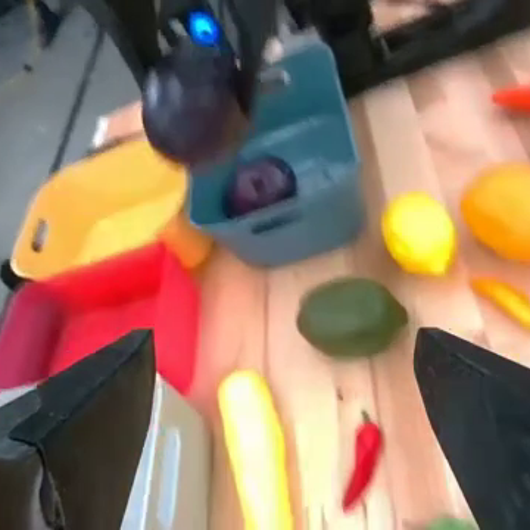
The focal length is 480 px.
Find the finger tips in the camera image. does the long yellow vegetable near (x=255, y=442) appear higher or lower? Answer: In the camera image, the long yellow vegetable near (x=255, y=442) appears lower than the finger tips.
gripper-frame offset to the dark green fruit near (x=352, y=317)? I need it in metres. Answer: The TCP reaches the dark green fruit near (x=352, y=317) after a tool-frame translation of 0.063 m to the right, 0.083 m down and 0.193 m forward.
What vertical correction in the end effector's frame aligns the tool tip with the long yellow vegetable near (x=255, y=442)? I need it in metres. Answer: In the end effector's frame, the vertical correction needed to align with the long yellow vegetable near (x=255, y=442) is 0.153 m down.
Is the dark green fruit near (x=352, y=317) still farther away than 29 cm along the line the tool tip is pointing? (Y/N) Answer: N
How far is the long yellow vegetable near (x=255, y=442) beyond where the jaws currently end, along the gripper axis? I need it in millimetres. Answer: Close to 153 mm.
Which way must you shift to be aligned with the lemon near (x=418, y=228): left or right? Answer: Right, I think.
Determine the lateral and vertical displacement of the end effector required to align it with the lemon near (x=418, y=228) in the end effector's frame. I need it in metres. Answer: To line the gripper up with the lemon near (x=418, y=228) in its own frame, it should move 0.113 m to the right and 0.031 m down.
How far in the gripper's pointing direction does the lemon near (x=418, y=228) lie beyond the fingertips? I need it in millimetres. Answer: Approx. 227 mm.
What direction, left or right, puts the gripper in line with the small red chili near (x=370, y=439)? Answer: The answer is right.
